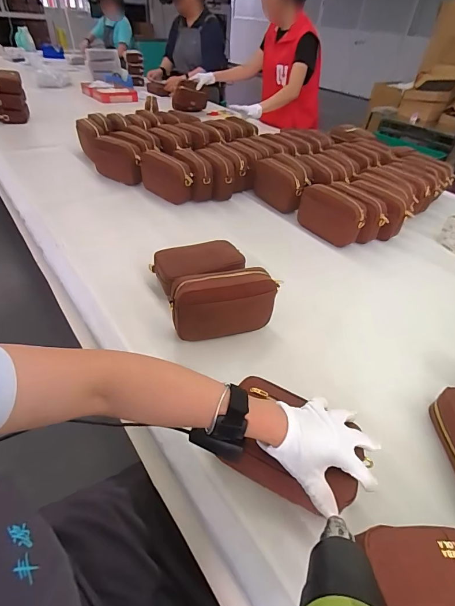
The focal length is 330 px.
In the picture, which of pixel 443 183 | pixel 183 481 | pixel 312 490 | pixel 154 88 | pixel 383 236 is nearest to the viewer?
pixel 312 490

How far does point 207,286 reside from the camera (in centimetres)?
57.5

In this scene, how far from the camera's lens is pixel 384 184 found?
98.7 cm

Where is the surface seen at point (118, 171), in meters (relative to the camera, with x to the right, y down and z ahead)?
(-0.371, -0.448, 1.138)

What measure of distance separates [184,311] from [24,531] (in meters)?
0.39

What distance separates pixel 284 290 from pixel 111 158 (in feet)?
2.50

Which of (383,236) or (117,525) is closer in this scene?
(117,525)

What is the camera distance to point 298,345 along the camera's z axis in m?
0.68

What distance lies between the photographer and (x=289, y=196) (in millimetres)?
1043

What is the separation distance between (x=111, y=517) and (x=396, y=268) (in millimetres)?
829

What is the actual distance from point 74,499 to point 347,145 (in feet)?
4.47

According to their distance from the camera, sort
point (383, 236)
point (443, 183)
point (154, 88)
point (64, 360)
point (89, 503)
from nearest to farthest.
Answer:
1. point (64, 360)
2. point (89, 503)
3. point (383, 236)
4. point (443, 183)
5. point (154, 88)

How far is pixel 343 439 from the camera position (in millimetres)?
419

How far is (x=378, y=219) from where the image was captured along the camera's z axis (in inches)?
34.86

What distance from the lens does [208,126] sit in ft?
4.13

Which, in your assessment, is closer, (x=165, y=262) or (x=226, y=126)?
(x=165, y=262)

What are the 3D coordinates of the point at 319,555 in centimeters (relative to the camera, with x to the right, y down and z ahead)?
(8.2, 22.7, 29.8)

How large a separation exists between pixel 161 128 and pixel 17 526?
1.29 m

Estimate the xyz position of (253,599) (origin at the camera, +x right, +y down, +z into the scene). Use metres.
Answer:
(0.029, 0.332, 0.372)

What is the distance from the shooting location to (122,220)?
0.94 meters

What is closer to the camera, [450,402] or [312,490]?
[312,490]

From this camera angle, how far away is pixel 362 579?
0.28 m

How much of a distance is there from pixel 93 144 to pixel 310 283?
85.5 cm
